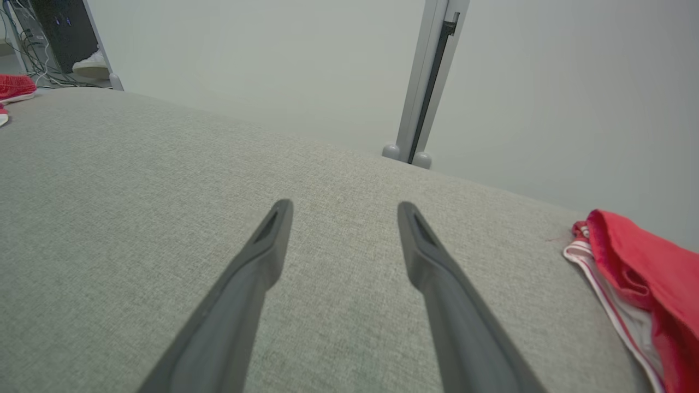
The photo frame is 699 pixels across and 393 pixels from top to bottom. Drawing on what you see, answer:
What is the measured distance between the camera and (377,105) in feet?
1.83

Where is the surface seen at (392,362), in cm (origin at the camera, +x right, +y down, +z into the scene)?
(2.3, 8.5, 13.1)

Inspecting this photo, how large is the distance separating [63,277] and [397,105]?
528 millimetres

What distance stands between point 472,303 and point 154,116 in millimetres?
426

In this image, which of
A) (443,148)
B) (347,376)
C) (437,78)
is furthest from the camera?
(443,148)

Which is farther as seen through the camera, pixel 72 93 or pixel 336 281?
pixel 72 93

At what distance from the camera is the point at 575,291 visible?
17.8 centimetres

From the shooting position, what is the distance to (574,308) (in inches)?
6.53

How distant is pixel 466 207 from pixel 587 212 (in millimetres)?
437

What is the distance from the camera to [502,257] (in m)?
0.20

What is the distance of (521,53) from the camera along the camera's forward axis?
416 millimetres

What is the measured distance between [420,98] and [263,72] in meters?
0.37

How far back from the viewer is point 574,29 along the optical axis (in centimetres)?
37.3

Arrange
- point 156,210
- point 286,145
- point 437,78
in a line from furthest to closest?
point 437,78
point 286,145
point 156,210

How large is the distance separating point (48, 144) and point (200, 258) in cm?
25.7

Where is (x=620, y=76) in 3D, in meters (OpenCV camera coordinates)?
(0.412, -0.176, 0.378)

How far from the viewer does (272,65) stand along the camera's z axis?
0.60m

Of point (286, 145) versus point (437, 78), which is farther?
point (437, 78)

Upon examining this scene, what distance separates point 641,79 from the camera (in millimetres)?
369

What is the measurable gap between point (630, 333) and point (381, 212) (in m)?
0.18

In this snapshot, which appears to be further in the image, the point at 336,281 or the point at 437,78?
the point at 437,78

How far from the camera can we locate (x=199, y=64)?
2.262ft

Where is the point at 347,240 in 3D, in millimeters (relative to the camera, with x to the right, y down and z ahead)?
(0, 34, 193)
